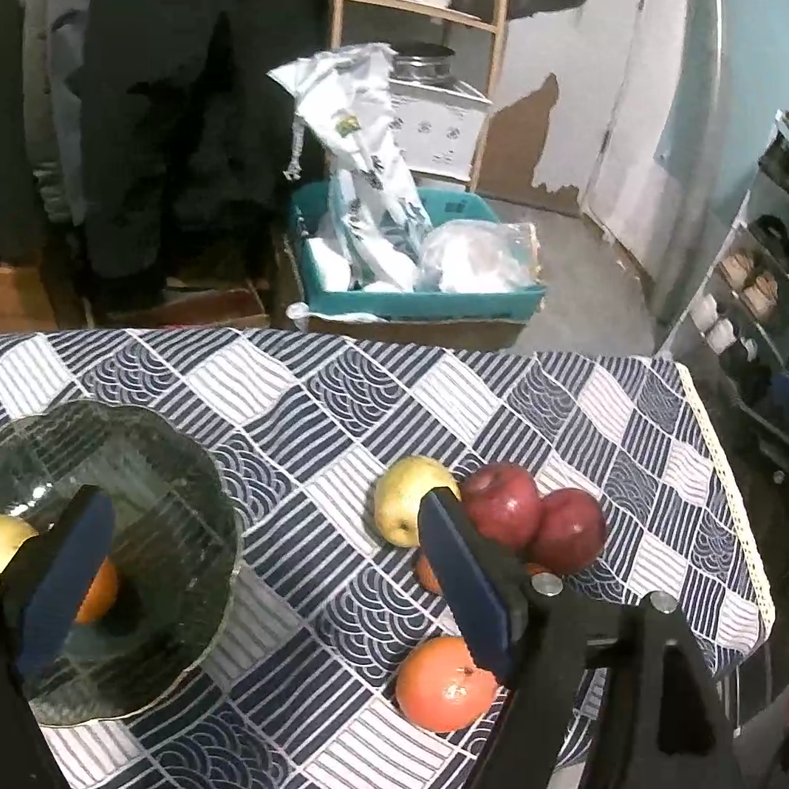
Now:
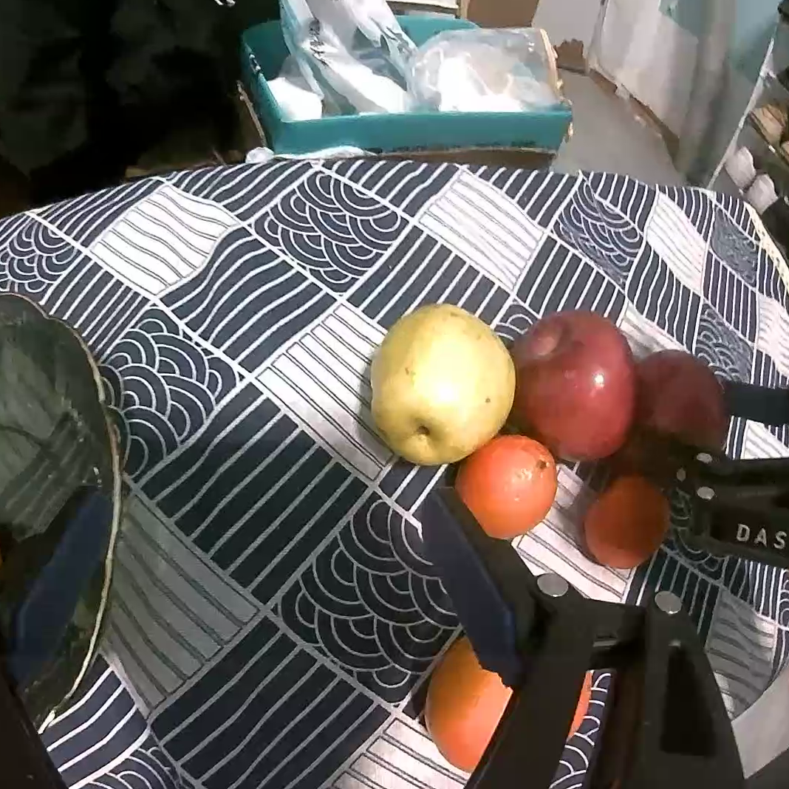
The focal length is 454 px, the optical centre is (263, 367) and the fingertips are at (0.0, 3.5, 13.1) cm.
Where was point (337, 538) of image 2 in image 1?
[346, 587]
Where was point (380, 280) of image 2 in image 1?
[383, 431]
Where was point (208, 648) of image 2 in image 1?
[270, 643]
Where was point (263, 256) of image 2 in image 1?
[310, 408]
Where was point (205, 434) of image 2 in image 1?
[272, 518]
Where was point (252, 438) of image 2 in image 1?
[300, 524]
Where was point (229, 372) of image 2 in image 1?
[288, 482]
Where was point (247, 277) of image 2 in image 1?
[300, 421]
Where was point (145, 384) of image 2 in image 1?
[233, 483]
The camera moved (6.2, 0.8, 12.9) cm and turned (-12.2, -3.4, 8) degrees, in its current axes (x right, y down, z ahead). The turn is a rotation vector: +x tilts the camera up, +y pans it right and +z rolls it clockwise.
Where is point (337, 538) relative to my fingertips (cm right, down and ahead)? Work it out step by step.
In image 1: (346, 587)
Lens distortion: too large to triangulate
Depth by eye ≈ 18.0 cm
Right of the camera ≈ 3.1 cm
Down from the camera ≈ 7.2 cm
Offset = (right, down, depth) - fingertips = (3.1, 7.2, 18.0) - (0.0, 3.5, 13.1) = (3.1, 3.7, 4.9) cm
Would the fingertips close on that exact spot? no
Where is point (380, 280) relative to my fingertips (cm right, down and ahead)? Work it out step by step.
In image 1: (383, 431)
Lens distortion: too large to triangulate
Depth by eye ≈ 24.7 cm
Right of the camera ≈ 6.6 cm
Down from the camera ≈ -4.9 cm
Offset = (right, down, depth) - fingertips = (6.6, -4.9, 24.7) - (0.0, 3.5, 13.1) = (6.6, -8.4, 11.6) cm
Would the fingertips close on that exact spot? no
